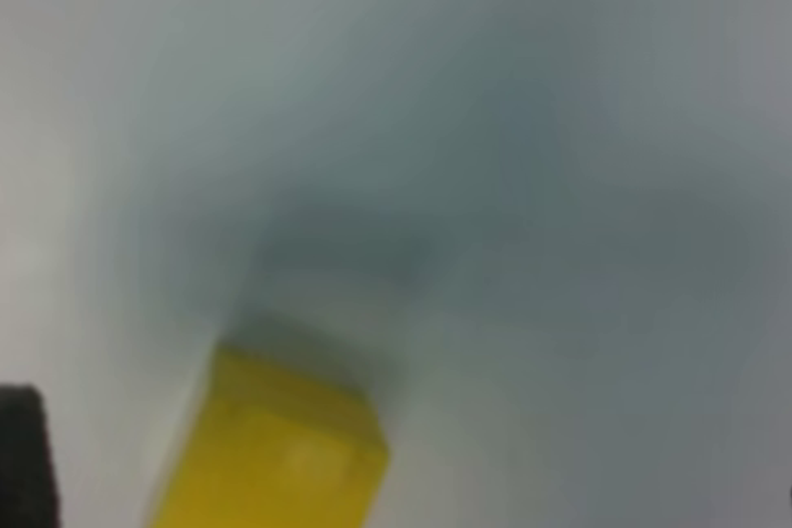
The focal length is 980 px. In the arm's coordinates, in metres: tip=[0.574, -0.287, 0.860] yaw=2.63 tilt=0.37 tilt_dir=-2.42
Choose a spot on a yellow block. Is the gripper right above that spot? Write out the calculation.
Yellow block: pixel (286, 457)
Where the gripper would land: (332, 293)
Gap right in the picture: about -0.012 m
Gap up in the picture: about -0.025 m
Picture right, in the arm's axes = (cos(yaw), sin(yaw)) = (cos(2.63), sin(2.63)) = (-0.872, 0.490)
Picture up, in the arm's axes = (-sin(yaw), cos(yaw)) = (-0.490, -0.872)
Move = gap right * picture right + gap up * picture up = -0.012 * (-0.872, 0.490) + (-0.025) * (-0.490, -0.872) = (0.023, 0.016) m
Target = tip + move = (0.574, -0.287) + (0.023, 0.016) = (0.597, -0.271) m
Distance to move = sqrt(0.023^2 + 0.016^2) = 0.028 m
Lined up (within 0.02 m)? 0.028 >= 0.02, so no
